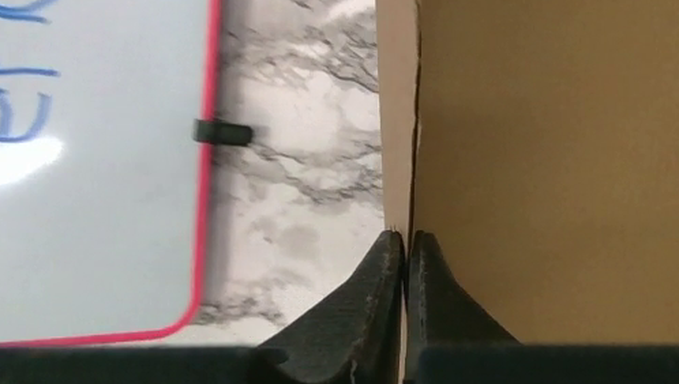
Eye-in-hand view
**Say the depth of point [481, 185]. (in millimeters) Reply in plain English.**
From the viewpoint of this photo, point [481, 185] is 206 mm away.

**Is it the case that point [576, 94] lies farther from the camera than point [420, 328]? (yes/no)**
Yes.

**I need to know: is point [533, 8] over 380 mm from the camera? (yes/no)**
No.

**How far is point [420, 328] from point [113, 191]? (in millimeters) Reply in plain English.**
The actual distance between point [420, 328] and point [113, 191] is close to 308 mm.

